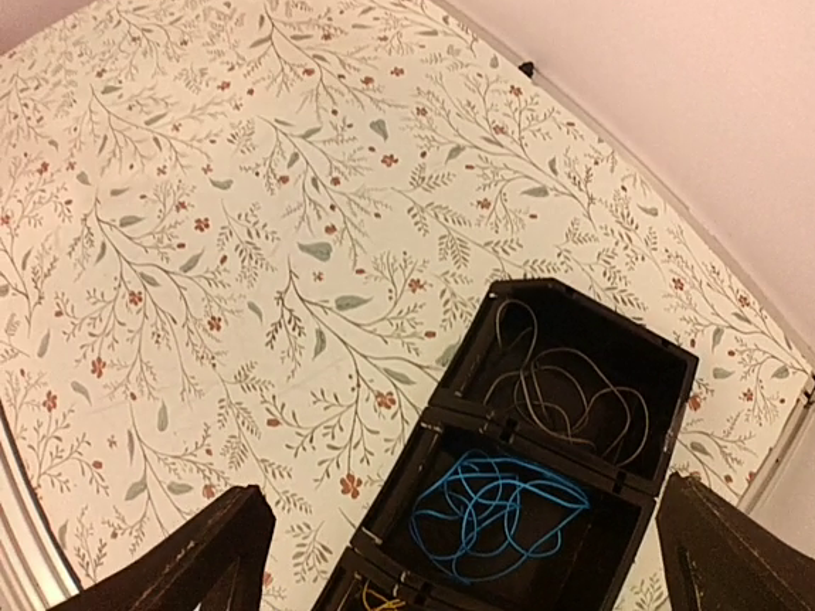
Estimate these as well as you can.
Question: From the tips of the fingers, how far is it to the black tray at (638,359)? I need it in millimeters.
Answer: 318

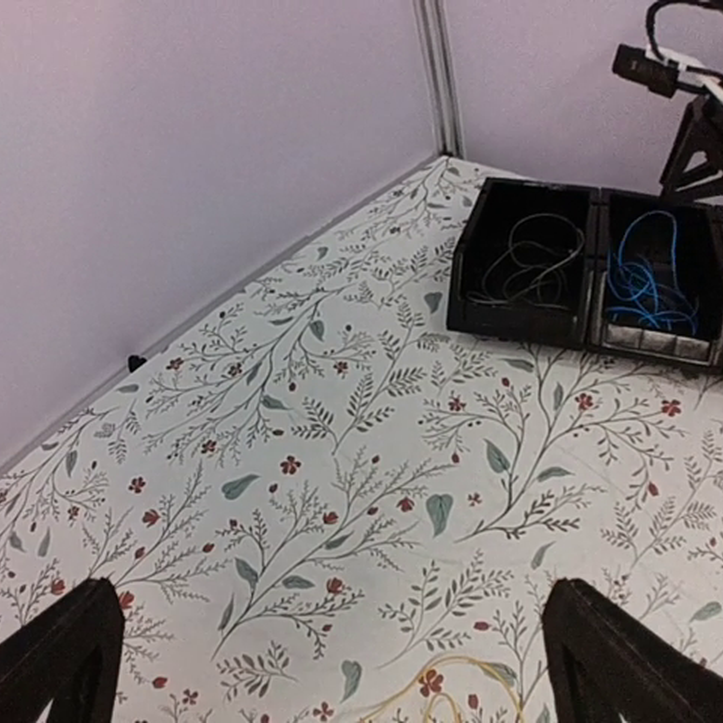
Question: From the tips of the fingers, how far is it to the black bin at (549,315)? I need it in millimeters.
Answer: 355

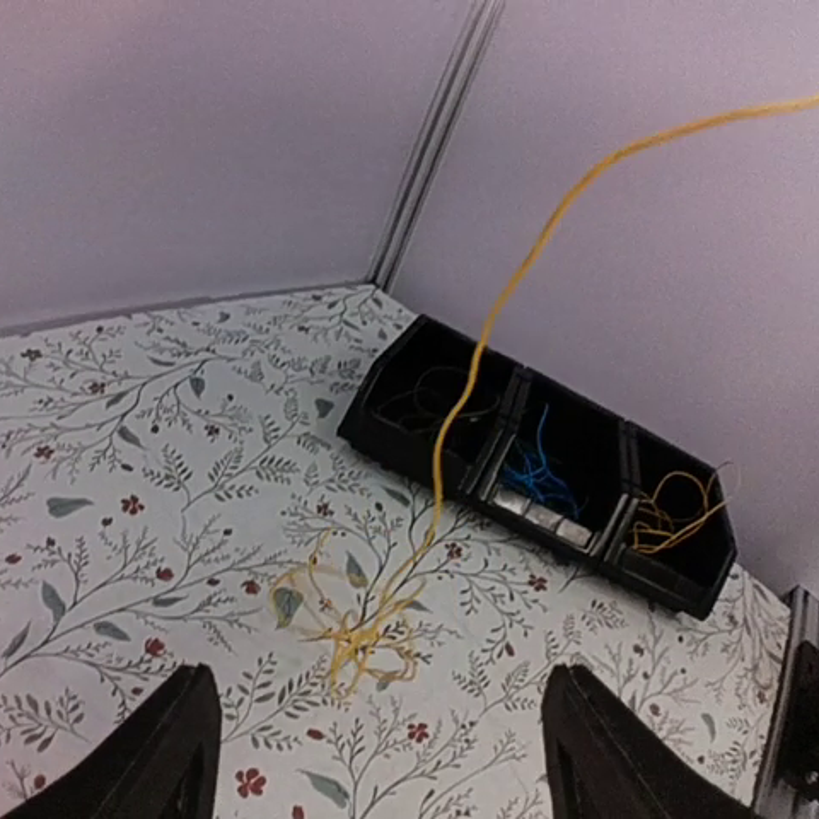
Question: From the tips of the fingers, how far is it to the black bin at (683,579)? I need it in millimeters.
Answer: 442

